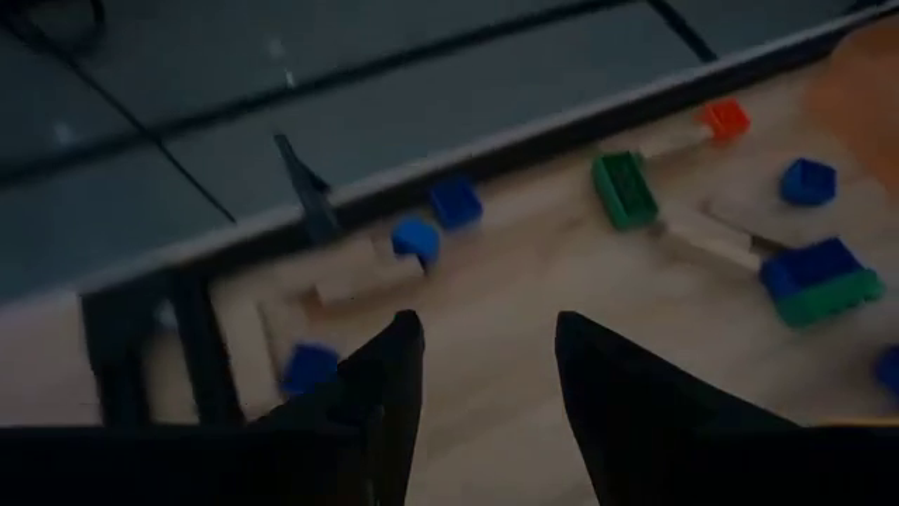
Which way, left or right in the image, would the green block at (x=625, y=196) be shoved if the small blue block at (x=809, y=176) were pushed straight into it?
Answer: left
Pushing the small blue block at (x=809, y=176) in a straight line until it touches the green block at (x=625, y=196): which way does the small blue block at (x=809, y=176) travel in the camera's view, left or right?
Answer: left
